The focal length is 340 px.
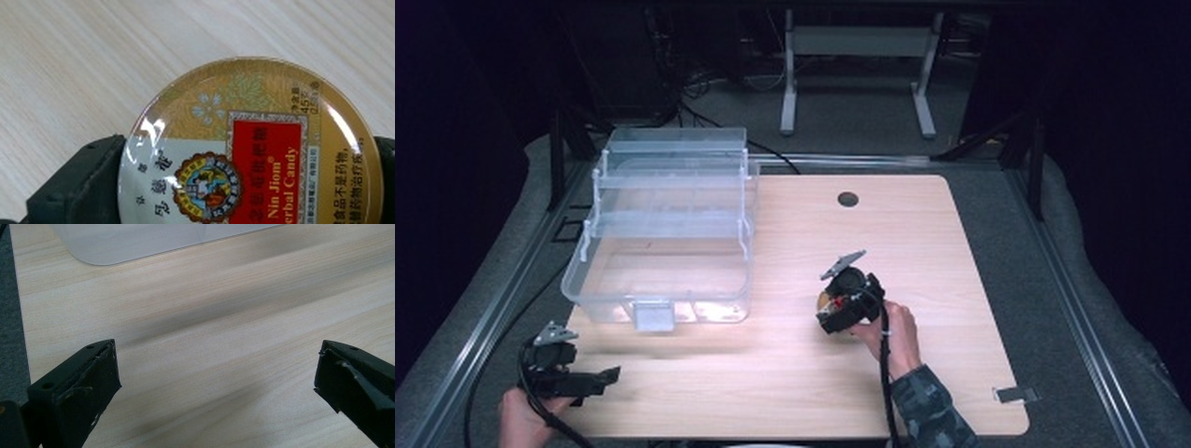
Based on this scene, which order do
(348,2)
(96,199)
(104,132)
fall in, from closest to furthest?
(96,199) < (104,132) < (348,2)

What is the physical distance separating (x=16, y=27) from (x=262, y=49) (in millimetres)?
120

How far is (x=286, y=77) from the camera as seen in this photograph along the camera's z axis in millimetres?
79

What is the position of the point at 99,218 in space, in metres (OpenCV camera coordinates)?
(-0.021, 0.023, 0.072)

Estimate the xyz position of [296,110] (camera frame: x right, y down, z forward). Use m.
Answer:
(0.023, 0.000, 0.078)

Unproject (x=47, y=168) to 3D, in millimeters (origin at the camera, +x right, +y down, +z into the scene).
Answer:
(-65, 25, 151)

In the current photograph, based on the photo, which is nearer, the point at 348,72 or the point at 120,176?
the point at 120,176

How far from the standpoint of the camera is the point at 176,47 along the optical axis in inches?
6.72

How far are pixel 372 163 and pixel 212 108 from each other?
39 mm

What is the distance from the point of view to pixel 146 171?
0.252 feet

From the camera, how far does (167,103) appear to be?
0.078m

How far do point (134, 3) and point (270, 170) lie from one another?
130 mm

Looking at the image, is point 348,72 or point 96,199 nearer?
point 96,199

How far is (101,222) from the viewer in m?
0.073

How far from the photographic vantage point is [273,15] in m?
0.178

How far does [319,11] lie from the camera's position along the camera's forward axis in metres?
0.180

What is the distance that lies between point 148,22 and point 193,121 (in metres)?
0.110

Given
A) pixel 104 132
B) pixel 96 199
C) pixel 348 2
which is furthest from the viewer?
pixel 348 2

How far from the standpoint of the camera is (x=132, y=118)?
0.523 ft

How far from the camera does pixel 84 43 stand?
17.0 centimetres

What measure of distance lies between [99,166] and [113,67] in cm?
9.9

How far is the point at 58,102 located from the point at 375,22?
0.165 metres
